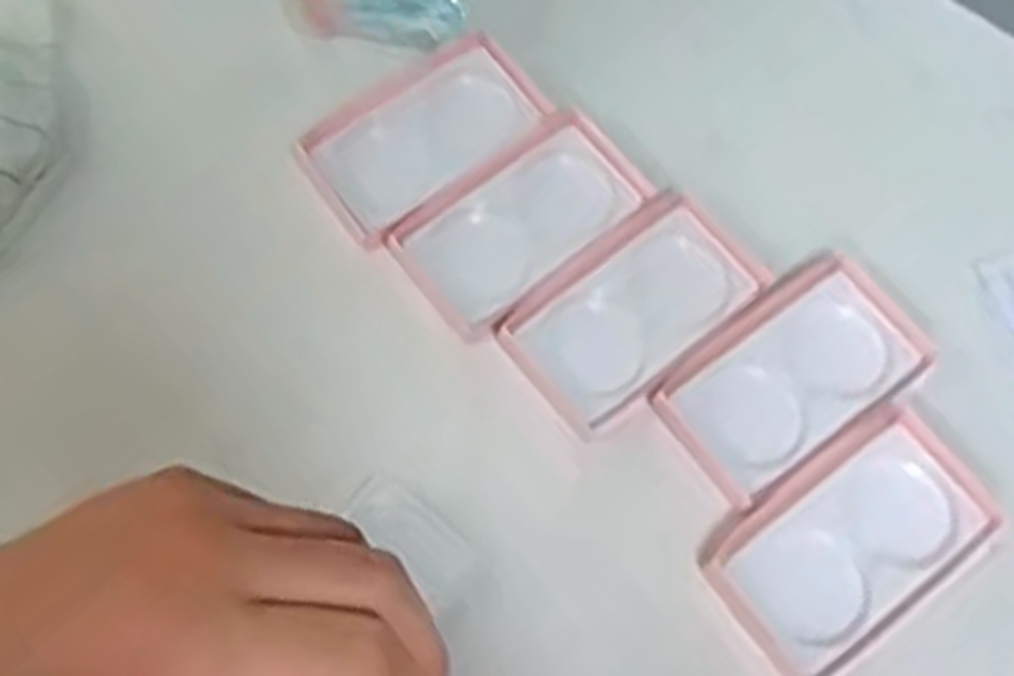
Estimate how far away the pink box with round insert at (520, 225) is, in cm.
79.0
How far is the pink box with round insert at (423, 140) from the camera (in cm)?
80.7
